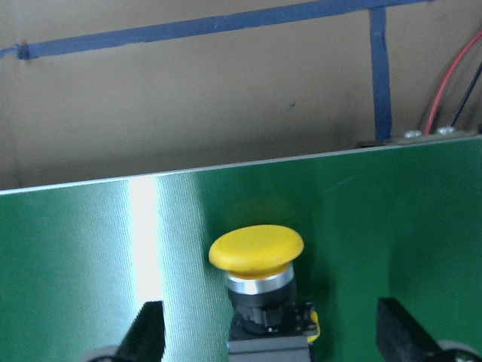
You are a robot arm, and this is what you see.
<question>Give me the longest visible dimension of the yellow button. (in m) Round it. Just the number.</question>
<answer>0.04</answer>
